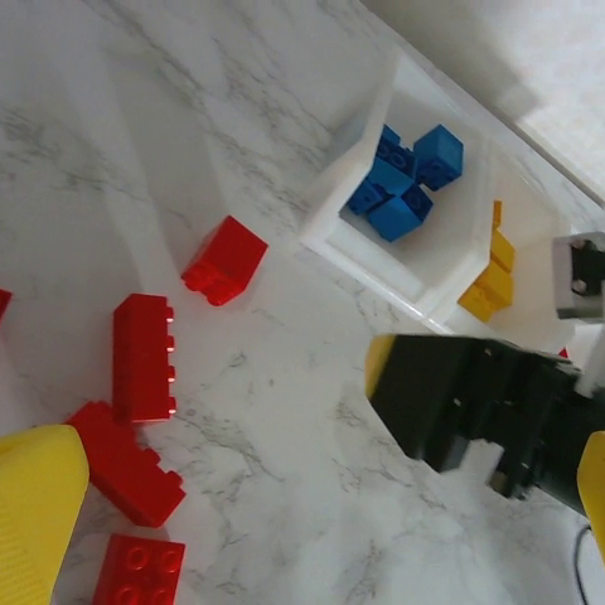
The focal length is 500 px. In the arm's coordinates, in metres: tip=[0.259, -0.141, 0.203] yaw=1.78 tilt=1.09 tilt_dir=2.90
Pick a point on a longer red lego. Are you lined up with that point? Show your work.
Longer red lego: at (125, 473)
Going straight down, the gripper lands at: (77, 485)
Offset right in the image ~ 0.012 m
Offset up in the image ~ 0.006 m
Image right, in the arm's axes = (cos(yaw), sin(yaw)) = (cos(1.78), sin(1.78)) = (-0.208, 0.978)
Image up, in the arm's axes = (-sin(yaw), cos(yaw)) = (-0.978, -0.208)
Move = offset right * image right + offset up * image up = 0.012 * (-0.208, 0.978) + 0.006 * (-0.978, -0.208) = (-0.008, 0.010) m
Target = tip + move = (0.259, -0.141) + (-0.008, 0.010) = (0.251, -0.131) m
Distance to move = sqrt((-0.008)**2 + 0.010**2) = 0.013 m
Lined up (within 0.02 m)? 0.013 < 0.02, so yes
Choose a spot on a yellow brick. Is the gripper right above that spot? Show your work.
Yellow brick: at (503, 252)
Going straight down, the gripper lands at: (77, 485)
Offset right in the image ~ 0.333 m
Offset up in the image ~ 0.226 m
Image right, in the arm's axes = (cos(yaw), sin(yaw)) = (cos(1.78), sin(1.78)) = (-0.208, 0.978)
Image up, in the arm's axes = (-sin(yaw), cos(yaw)) = (-0.978, -0.208)
Move = offset right * image right + offset up * image up = 0.333 * (-0.208, 0.978) + 0.226 * (-0.978, -0.208) = (-0.290, 0.279) m
Target = tip + move = (0.259, -0.141) + (-0.290, 0.279) = (-0.031, 0.138) m
Distance to move = sqrt((-0.290)**2 + 0.279**2) = 0.402 m
Lined up (within 0.02 m)? 0.402 >= 0.02, so no
